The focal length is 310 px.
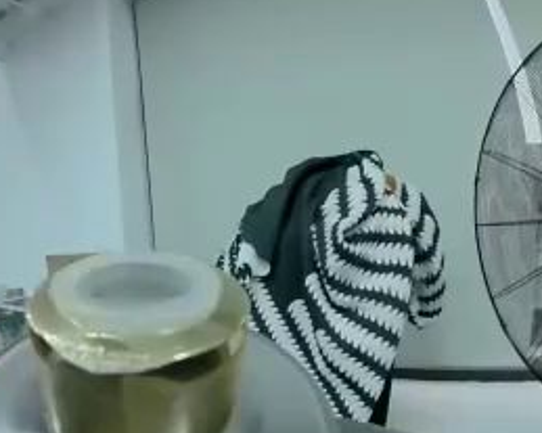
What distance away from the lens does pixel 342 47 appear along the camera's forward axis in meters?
1.44

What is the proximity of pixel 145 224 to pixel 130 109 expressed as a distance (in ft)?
2.20

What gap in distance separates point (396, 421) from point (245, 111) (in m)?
1.47

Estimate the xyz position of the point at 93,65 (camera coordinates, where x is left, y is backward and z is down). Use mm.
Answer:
(951, -1559, -918)

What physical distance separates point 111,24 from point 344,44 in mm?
1257

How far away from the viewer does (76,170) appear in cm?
153.5

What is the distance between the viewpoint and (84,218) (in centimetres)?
149.2

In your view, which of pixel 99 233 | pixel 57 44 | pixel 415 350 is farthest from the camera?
pixel 57 44

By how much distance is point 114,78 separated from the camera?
1.52 m

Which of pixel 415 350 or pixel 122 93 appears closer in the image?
pixel 415 350

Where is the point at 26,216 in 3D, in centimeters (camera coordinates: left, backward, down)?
(154.7, -162.2, -3.7)

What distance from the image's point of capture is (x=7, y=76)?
1.79 metres

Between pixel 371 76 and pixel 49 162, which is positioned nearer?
pixel 371 76

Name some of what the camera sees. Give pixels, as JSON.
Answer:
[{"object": "small container", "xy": [137, 392]}]

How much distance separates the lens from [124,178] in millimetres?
1540

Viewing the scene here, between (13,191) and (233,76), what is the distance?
1.64 m

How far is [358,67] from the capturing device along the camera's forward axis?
1412 millimetres

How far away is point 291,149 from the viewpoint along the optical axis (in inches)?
57.41
